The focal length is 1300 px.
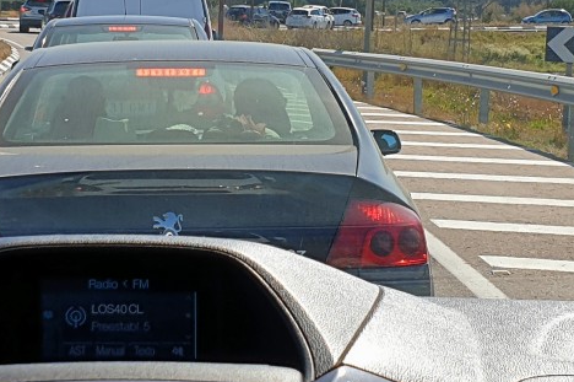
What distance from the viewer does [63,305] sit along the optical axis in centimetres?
264

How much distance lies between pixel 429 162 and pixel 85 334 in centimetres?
1164

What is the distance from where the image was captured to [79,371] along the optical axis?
2143 mm

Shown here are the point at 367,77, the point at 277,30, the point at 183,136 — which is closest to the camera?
the point at 183,136

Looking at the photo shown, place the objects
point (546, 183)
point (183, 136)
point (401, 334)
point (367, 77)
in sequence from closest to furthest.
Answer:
point (401, 334)
point (183, 136)
point (546, 183)
point (367, 77)

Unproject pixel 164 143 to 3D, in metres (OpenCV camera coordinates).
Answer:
(-0.45, -0.18, 4.77)

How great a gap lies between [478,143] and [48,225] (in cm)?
1270

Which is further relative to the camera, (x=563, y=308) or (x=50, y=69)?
(x=50, y=69)

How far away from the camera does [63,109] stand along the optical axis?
17.2 ft

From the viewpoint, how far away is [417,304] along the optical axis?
8.88 feet

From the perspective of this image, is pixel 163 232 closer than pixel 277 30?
Yes

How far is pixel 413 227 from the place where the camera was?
4.45 meters

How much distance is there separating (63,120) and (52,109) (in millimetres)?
148

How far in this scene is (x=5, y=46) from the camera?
39.0m

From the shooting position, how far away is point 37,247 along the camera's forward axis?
2.52 m

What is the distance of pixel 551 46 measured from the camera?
18422 millimetres

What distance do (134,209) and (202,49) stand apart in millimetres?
1795

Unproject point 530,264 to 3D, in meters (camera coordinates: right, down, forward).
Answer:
(1.60, 0.48, 8.67)

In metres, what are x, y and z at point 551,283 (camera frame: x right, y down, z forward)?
(1.62, 0.56, 8.09)

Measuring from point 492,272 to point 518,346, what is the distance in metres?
5.88

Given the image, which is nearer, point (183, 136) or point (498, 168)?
point (183, 136)

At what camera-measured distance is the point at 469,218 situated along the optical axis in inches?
415

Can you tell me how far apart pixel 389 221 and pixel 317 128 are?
2.86 feet
